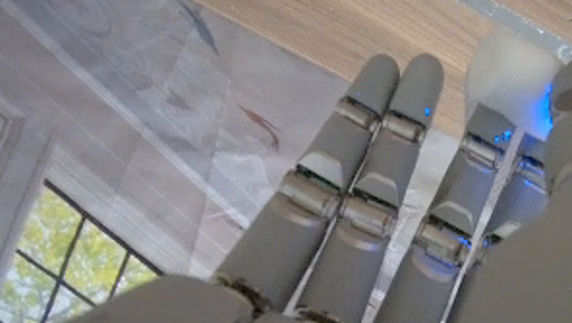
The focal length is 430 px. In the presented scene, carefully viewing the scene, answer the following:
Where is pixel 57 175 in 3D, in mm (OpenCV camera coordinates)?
(-229, 21, 552)

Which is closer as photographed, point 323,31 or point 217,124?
point 323,31

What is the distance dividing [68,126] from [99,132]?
31mm

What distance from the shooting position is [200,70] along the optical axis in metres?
0.541

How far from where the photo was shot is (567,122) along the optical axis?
8.8 centimetres

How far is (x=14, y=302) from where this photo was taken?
549 mm

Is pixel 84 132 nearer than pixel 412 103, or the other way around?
pixel 412 103

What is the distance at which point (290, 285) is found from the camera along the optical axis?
9.9 centimetres

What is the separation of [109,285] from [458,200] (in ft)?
1.598

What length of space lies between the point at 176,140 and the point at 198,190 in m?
0.054

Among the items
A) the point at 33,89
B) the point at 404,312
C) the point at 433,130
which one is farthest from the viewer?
the point at 33,89

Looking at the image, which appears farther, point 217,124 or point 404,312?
point 217,124

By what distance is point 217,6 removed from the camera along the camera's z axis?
1.700 ft

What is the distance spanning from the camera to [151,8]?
21.96 inches

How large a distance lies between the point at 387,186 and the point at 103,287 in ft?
1.578

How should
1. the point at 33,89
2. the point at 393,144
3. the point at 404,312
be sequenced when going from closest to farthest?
the point at 404,312, the point at 393,144, the point at 33,89

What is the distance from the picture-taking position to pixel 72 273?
21.20 inches

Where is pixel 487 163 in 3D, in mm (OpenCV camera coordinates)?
(61, -1, 122)

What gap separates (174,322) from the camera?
0.071 metres

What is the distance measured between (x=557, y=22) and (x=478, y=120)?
0.507 ft

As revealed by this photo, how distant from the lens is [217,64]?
0.540m

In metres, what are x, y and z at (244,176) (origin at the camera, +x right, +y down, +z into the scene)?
(-0.040, 0.019, 0.516)
